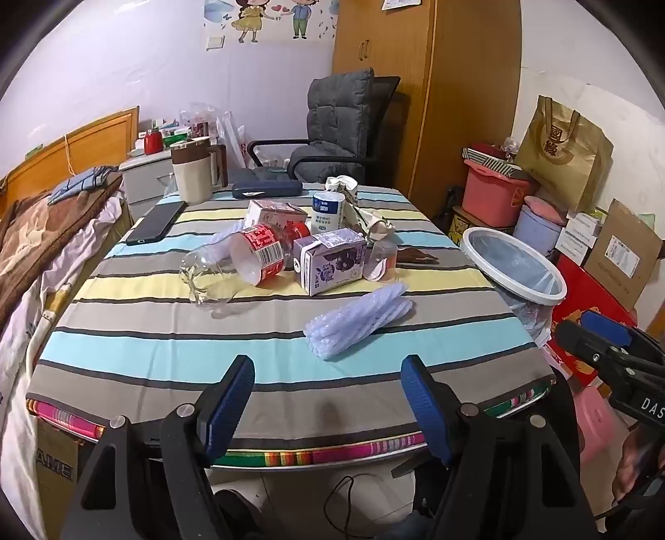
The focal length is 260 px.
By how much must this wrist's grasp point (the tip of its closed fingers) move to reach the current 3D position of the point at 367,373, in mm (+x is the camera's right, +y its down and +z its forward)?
(30, 31, 66)

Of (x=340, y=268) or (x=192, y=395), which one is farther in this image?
(x=340, y=268)

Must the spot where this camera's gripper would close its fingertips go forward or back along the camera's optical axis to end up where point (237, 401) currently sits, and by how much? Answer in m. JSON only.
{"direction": "back", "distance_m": 0.041}

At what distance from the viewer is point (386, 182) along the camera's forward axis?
869mm

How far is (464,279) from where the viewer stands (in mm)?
316

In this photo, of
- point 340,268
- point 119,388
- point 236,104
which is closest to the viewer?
point 119,388

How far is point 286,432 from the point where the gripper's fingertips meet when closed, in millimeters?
70

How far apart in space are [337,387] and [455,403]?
11.7cm

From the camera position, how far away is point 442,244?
0.389 meters

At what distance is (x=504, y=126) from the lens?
0.721 m

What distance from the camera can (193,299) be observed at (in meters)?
0.241

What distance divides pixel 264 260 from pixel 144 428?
199 millimetres

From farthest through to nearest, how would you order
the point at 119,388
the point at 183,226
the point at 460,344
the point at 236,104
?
the point at 236,104 → the point at 183,226 → the point at 460,344 → the point at 119,388

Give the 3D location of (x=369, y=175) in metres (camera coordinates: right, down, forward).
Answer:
(0.125, -0.364, 0.740)

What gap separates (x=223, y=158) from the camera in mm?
424

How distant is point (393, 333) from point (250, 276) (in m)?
0.152

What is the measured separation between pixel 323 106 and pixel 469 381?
87.3 centimetres

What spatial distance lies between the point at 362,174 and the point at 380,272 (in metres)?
0.546

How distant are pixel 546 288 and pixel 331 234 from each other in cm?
46.4

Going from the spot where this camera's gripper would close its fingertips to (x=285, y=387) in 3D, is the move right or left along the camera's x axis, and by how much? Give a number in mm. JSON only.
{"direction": "left", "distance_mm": 33}

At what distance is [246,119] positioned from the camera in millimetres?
1062

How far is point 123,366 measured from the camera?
16.5cm

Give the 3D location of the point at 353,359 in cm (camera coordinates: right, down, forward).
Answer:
(2.0, 5.7, 20.6)

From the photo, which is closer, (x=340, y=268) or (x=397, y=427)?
(x=397, y=427)

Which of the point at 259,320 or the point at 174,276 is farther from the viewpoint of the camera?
the point at 174,276

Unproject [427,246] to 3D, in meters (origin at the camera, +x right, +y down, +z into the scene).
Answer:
(0.153, -0.070, 0.377)

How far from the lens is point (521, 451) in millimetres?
56
